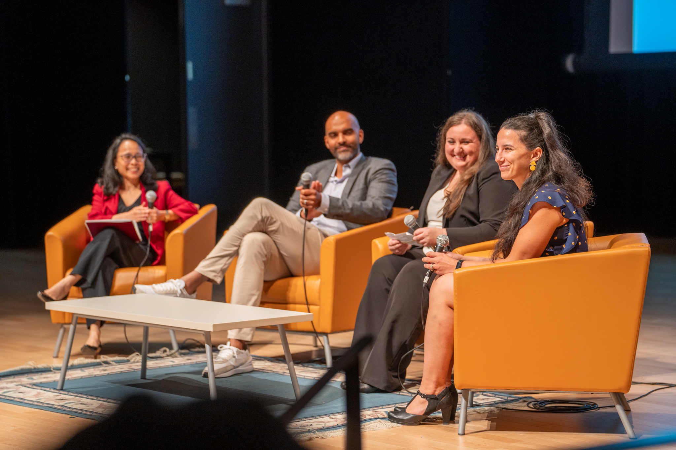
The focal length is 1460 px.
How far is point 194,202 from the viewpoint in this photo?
14820 mm

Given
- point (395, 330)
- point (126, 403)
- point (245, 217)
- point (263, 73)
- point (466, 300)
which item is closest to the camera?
point (126, 403)

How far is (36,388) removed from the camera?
6.19 metres

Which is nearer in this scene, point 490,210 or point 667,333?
point 490,210

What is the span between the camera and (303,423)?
4.91 meters

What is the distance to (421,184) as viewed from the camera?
12742mm

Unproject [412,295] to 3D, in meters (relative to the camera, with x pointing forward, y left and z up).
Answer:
(5.86, -0.30, -0.28)

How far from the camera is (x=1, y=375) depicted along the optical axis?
6590 millimetres

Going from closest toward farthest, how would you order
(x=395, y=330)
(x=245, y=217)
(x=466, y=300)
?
(x=466, y=300)
(x=395, y=330)
(x=245, y=217)

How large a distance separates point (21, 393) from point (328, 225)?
2.46 metres

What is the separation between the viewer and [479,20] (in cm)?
1361

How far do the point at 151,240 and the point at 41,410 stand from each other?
2.81m

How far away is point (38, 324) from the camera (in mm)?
9516

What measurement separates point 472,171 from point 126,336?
2.80 metres

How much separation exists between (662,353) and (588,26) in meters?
8.41

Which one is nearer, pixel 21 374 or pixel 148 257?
pixel 21 374

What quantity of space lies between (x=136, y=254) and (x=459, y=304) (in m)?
3.65

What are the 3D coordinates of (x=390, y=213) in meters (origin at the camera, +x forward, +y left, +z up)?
(7.94, -0.28, 0.06)

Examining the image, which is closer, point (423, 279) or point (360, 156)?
point (423, 279)

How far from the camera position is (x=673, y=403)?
5562 millimetres

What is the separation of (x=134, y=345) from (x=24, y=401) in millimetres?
2509

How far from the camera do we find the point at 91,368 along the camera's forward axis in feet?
23.1

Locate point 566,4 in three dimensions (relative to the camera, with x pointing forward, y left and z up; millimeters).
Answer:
(15187, -2379, 2298)
